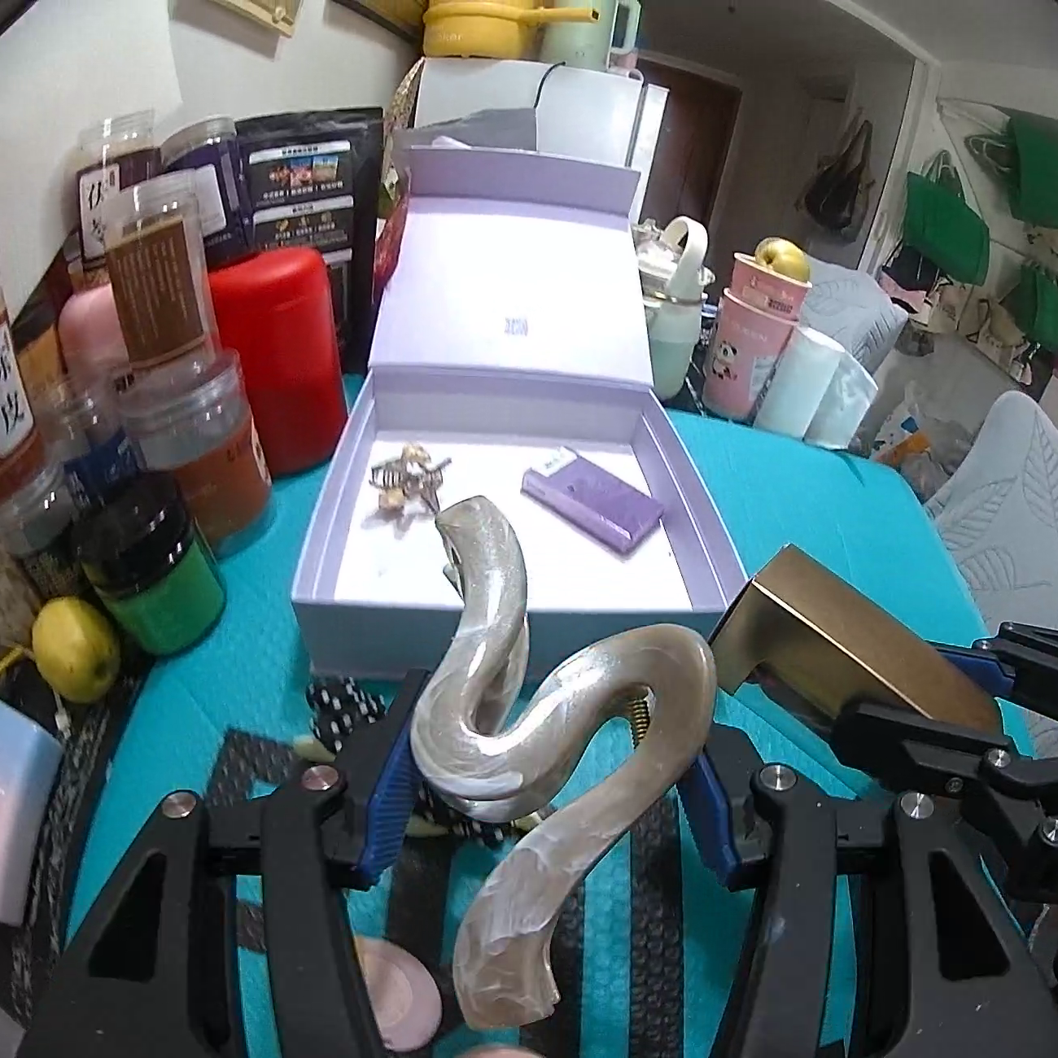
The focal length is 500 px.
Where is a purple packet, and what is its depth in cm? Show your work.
Position in the image: (595, 505)
Edge pixels: (550, 472), (649, 535)
Size in the image = √((649 − 550)² + (535 − 472)²) = 117 px
Actual size ≈ 8.1 cm
Depth = focal length × actual size ÷ size in the image = 500 × 8.1 ÷ 117 = 34.6 cm
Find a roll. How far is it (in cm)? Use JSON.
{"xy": [798, 391], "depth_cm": 45.8}
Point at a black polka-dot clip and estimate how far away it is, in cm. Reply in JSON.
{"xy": [334, 709], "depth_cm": 17.9}
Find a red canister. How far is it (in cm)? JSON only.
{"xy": [277, 359], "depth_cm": 27.2}
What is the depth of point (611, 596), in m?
0.296
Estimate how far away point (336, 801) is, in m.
0.071
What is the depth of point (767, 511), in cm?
38.5
